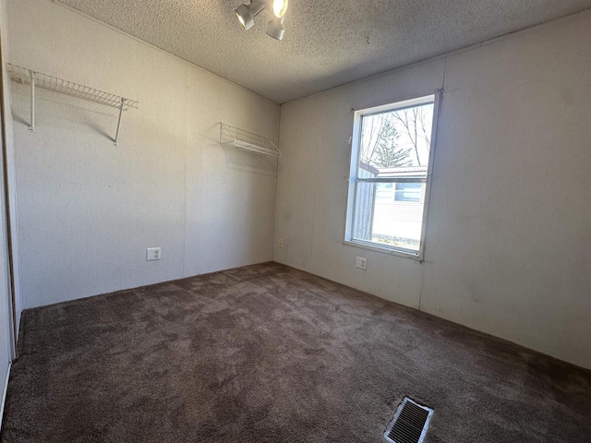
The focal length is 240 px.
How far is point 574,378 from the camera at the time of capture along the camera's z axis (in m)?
1.48

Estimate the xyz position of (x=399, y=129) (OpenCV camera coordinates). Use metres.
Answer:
(1.08, -0.95, 2.50)

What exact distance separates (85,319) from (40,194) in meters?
1.01

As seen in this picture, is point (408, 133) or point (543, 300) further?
point (408, 133)

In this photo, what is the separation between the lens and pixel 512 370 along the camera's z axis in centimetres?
152

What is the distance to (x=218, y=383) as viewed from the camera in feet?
4.16

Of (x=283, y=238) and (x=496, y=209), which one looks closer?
(x=496, y=209)

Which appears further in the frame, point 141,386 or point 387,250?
point 387,250

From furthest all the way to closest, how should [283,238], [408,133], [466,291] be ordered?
[283,238], [408,133], [466,291]

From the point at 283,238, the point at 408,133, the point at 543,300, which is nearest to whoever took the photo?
the point at 543,300

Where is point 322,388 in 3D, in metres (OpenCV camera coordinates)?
(0.15, 0.89, 1.29)

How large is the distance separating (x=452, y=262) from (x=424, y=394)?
1.21 m

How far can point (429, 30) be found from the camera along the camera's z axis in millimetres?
1841

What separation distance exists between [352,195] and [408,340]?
1560 mm

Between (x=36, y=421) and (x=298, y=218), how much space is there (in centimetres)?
272

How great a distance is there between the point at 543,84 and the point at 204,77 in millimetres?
2990

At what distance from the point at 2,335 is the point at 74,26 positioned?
2.22 m

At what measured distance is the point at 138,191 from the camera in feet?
7.62

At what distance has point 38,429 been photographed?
0.97 meters

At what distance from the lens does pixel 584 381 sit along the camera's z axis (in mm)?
1459

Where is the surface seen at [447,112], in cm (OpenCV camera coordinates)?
(132, -95, 211)

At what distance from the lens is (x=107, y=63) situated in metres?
2.05

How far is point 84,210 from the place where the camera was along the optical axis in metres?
2.04
